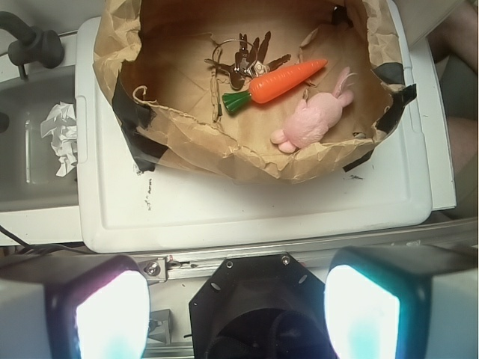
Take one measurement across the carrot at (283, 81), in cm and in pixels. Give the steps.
Actual size: about 12.7 cm
Edge pixels: (224, 103), (325, 66)
Apparent size = sqrt((325 - 224)^2 + (103 - 66)^2) = 108 px
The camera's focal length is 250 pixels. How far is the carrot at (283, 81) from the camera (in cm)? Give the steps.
Distance from the camera = focal length * actual size / apparent size = 250 * 12.7 / 108 = 29.4 cm
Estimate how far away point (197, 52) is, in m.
0.292
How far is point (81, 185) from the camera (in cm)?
28.7
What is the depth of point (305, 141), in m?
0.259
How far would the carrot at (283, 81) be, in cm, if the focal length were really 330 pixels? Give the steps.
Distance from the camera = focal length * actual size / apparent size = 330 * 12.7 / 108 = 38.8 cm
